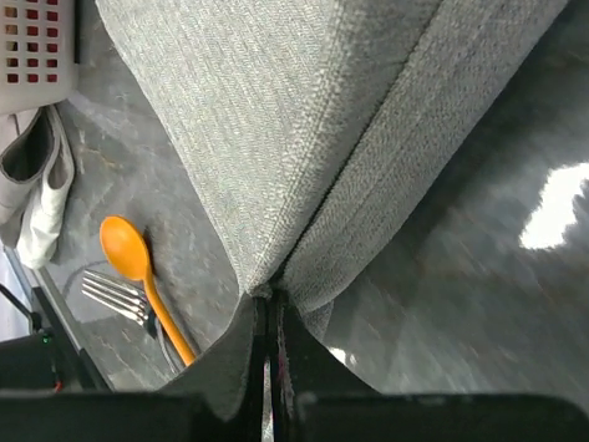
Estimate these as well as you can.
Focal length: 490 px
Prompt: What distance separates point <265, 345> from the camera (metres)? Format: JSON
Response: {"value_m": 0.104}

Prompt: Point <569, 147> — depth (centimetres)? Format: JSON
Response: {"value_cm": 11.1}

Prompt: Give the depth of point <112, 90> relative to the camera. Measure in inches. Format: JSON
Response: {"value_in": 12.4}

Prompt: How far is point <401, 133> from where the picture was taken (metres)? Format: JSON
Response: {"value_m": 0.116}

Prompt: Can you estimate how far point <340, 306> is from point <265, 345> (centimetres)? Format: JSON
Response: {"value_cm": 7.2}

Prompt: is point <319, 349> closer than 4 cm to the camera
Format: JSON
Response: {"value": false}

